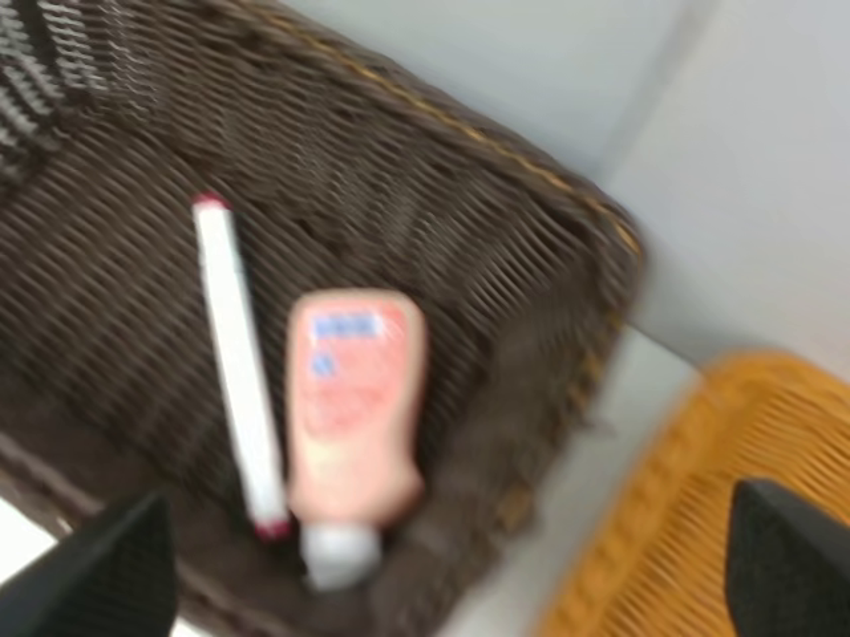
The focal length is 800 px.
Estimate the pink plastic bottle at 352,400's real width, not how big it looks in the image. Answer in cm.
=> The pink plastic bottle at 352,400: about 4.9 cm.
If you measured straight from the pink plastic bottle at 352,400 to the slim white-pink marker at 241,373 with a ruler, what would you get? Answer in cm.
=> Around 5.6 cm, point to point.
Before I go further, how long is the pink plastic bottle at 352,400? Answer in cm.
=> My estimate is 11.0 cm.
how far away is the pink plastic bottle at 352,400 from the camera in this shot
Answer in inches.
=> 12.0 in or so.
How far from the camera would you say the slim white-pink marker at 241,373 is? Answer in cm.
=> That's 33.1 cm.
